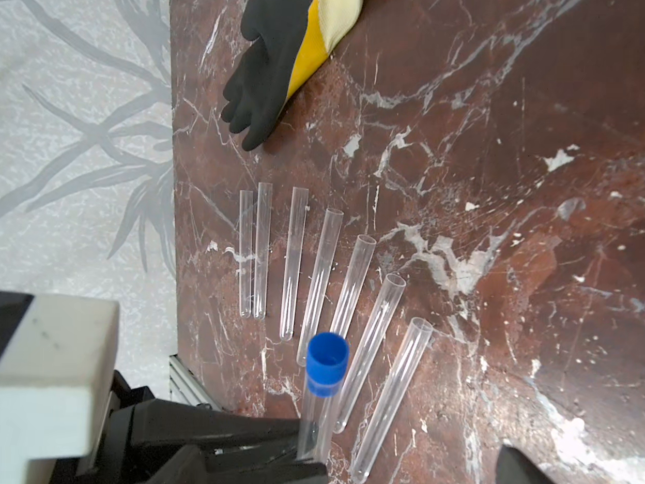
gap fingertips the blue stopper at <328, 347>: 4.2 centimetres
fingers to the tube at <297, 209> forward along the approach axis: 27.2 centimetres
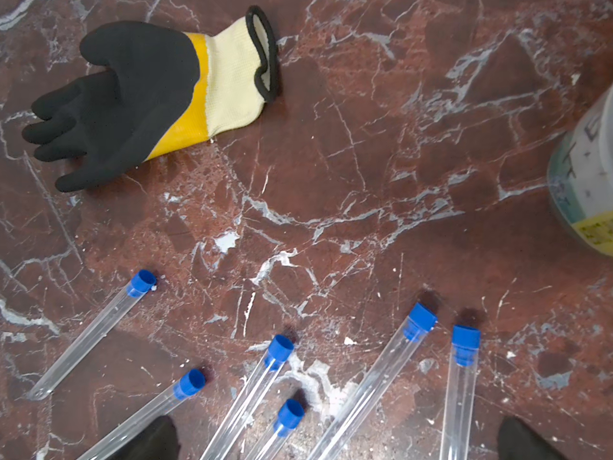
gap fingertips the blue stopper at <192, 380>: 18.7 centimetres
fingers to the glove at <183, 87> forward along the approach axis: 21.6 centimetres
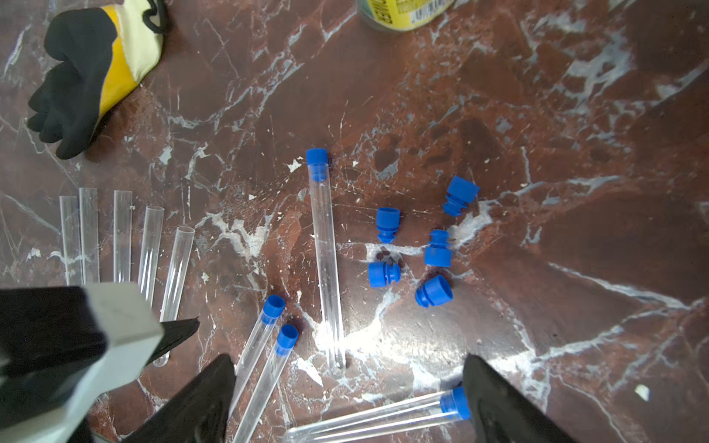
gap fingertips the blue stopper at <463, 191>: 10.6 centimetres
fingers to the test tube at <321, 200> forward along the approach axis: 11.1 centimetres
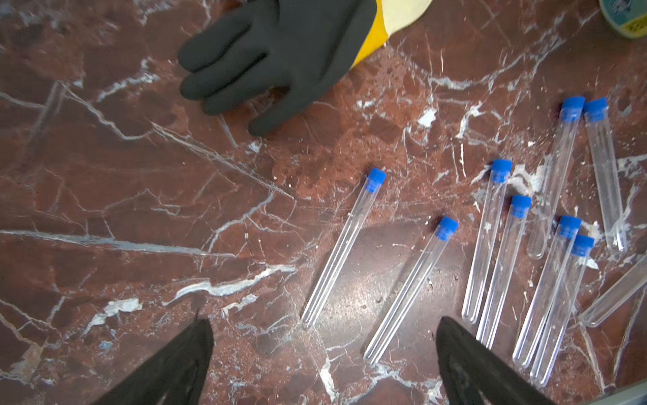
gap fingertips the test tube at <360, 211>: 14.0 centimetres
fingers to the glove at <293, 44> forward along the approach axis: 16.7 centimetres
